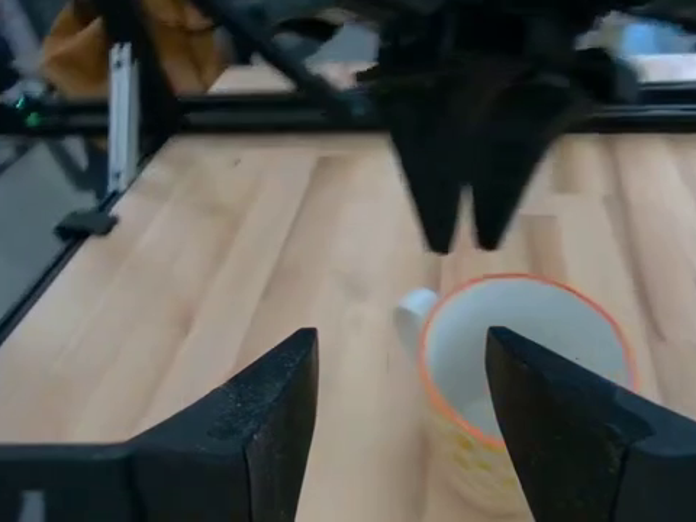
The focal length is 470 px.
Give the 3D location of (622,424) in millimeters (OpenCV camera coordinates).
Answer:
(37, 22, 61)

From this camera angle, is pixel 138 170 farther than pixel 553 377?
Yes

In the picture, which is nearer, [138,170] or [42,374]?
[42,374]

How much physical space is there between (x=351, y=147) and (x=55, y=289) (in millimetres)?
311

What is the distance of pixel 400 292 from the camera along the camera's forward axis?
35.5 centimetres

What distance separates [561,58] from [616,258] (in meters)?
0.22

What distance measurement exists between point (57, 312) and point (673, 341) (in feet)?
1.50

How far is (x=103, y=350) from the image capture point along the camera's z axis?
1.151 feet

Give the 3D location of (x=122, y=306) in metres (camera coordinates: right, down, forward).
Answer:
(-0.181, 0.037, 0.381)

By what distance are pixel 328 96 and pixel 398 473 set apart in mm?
391

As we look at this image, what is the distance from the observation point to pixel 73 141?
62.6 cm

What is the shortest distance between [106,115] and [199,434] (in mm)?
658

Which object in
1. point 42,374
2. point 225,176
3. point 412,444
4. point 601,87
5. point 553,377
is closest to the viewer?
point 553,377

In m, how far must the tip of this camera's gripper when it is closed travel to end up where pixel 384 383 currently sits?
0.20

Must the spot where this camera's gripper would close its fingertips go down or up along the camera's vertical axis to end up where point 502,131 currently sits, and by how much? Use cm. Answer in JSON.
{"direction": "up", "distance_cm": 7.7}

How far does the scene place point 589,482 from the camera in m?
0.07

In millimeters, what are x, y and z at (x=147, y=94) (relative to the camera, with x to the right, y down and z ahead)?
(-226, -187, 534)

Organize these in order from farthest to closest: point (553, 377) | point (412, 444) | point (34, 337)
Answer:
point (34, 337), point (412, 444), point (553, 377)

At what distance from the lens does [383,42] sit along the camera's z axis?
16.7cm

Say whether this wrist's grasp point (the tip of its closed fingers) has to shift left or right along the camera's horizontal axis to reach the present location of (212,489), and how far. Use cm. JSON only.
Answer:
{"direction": "left", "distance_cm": 2.9}

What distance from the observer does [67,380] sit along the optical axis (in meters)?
0.34

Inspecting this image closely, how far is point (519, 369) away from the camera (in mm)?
86

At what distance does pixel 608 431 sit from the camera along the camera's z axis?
0.06m

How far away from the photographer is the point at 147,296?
15.19 inches

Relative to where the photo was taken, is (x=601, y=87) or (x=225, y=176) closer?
(x=601, y=87)

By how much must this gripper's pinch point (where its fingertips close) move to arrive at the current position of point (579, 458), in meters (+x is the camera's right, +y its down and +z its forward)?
(0.020, 0.010, -0.041)

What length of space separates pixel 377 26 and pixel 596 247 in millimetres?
282
